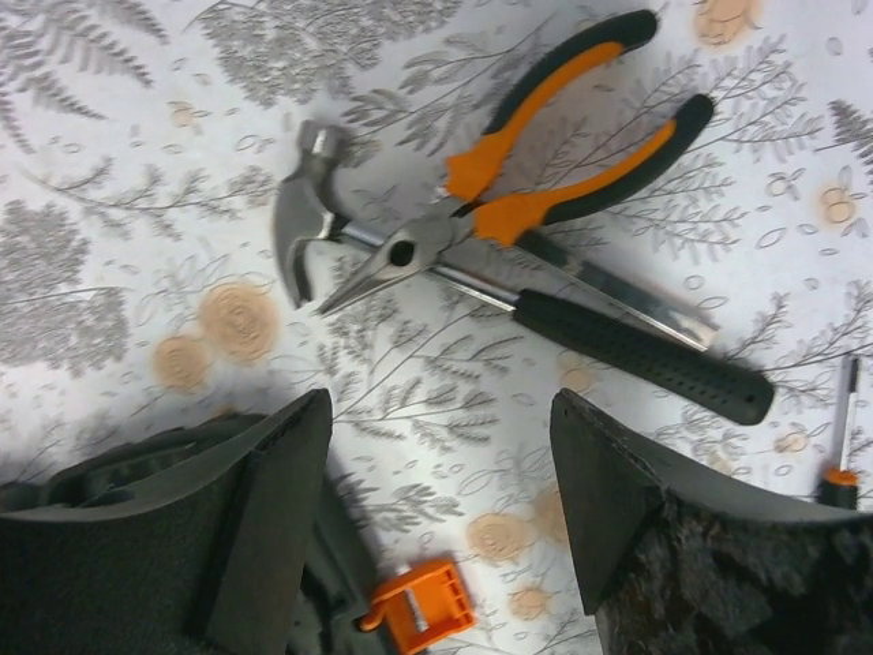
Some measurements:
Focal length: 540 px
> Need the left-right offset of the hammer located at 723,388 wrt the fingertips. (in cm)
Right by 11.0 centimetres.
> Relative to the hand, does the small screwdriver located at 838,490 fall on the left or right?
Right.
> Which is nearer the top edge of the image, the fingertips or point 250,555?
The fingertips.
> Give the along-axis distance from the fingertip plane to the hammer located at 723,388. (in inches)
1.4 inches.
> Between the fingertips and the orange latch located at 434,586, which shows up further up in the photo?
The fingertips.
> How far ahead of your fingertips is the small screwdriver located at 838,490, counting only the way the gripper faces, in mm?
7 millimetres.
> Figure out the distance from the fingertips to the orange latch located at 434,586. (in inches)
6.1 inches.
